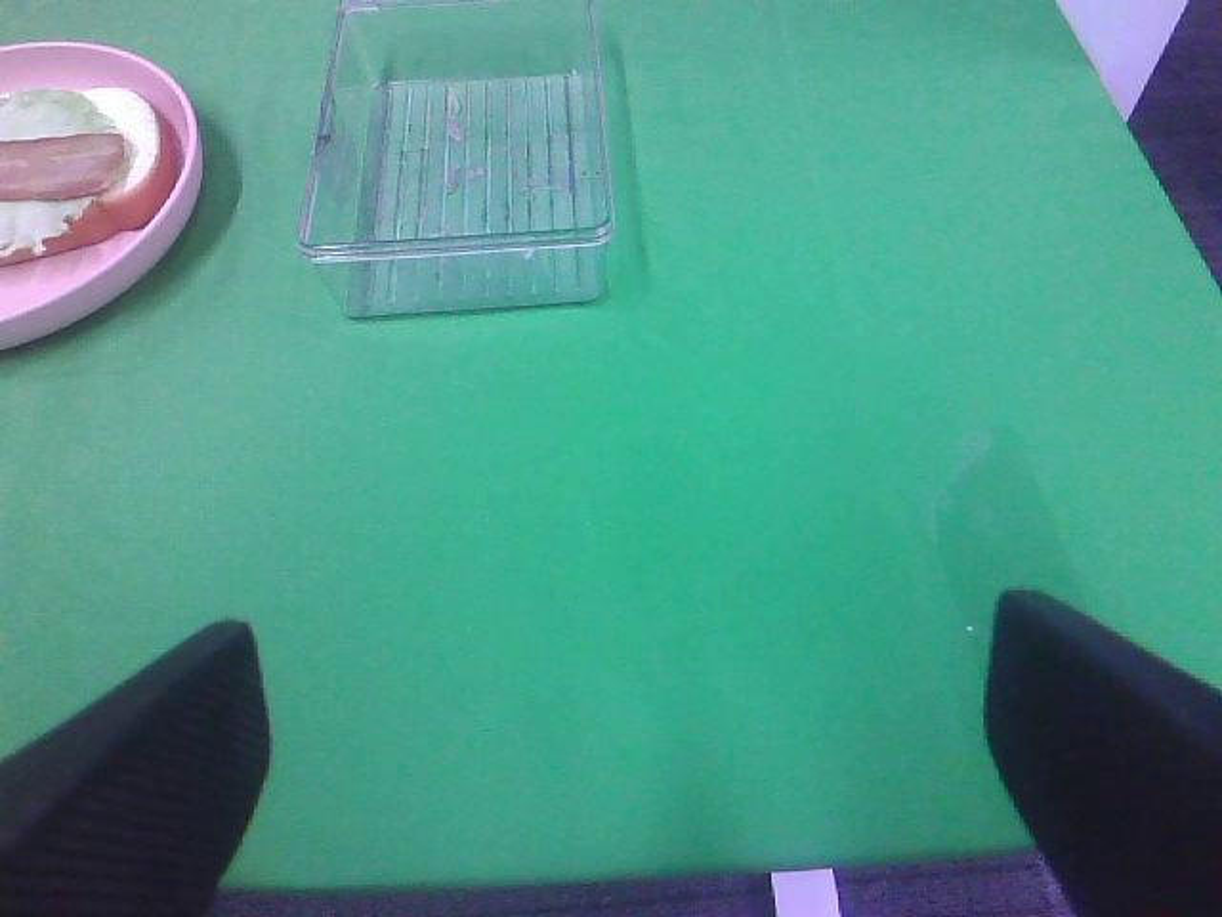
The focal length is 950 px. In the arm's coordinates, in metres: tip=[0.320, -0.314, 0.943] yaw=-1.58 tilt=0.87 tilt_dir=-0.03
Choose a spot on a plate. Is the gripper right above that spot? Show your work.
Plate: at (52, 291)
Going straight down, the gripper lands at: (579, 849)
Gap right in the image ~ -0.240 m
Gap up in the image ~ 0.237 m
Image right, in the arm's axes = (cos(yaw), sin(yaw)) = (cos(-1.58), sin(-1.58)) = (-0.009, -1.000)
Image up, in the arm's axes = (-sin(yaw), cos(yaw)) = (1.000, -0.009)
Move = gap right * image right + gap up * image up = -0.240 * (-0.009, -1.000) + 0.237 * (1.000, -0.009) = (0.239, 0.238) m
Goal = tip + move = (0.320, -0.314) + (0.239, 0.238) = (0.559, -0.076) m
Length of the move = sqrt(0.239**2 + 0.238**2) = 0.337 m
Lined up (within 0.02 m)? 0.337 >= 0.02, so no
